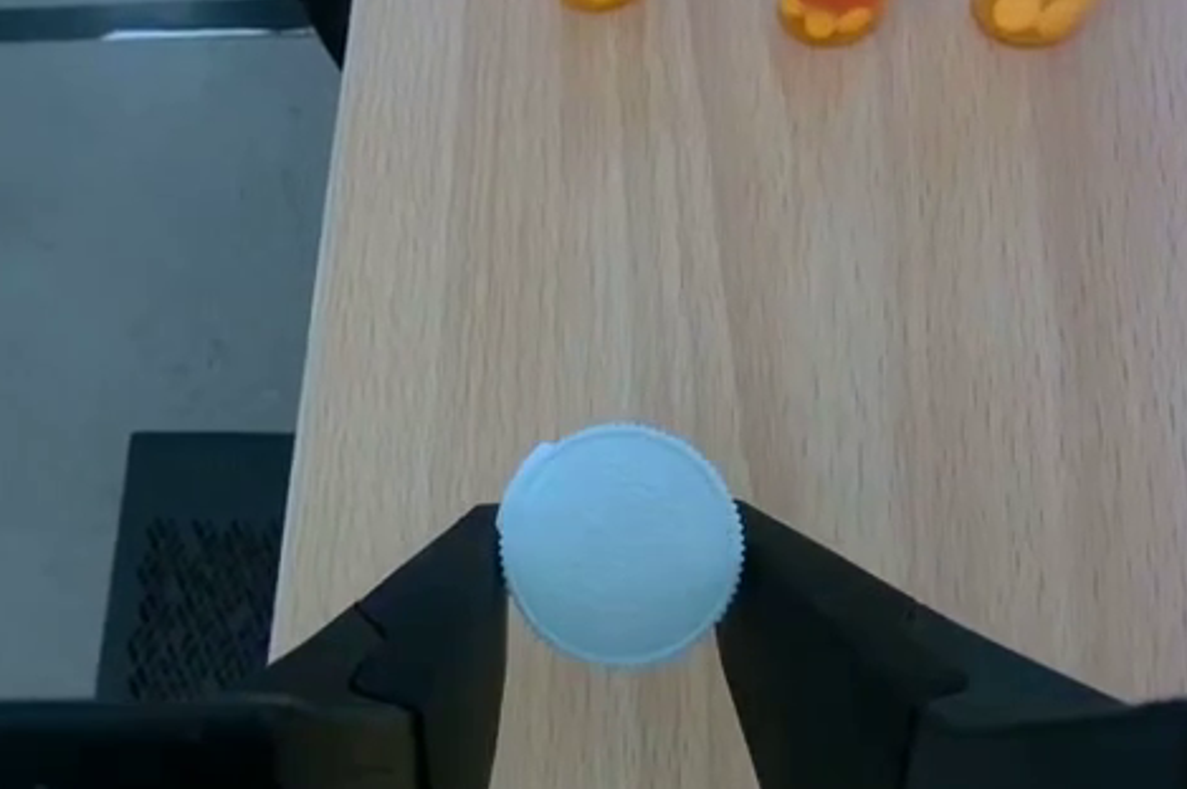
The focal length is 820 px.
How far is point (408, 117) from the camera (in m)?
0.183
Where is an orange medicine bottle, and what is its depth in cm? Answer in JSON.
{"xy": [841, 21], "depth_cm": 16.8}
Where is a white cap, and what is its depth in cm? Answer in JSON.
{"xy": [621, 529], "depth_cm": 8.6}
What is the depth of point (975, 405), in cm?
15.2
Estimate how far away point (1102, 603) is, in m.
0.141
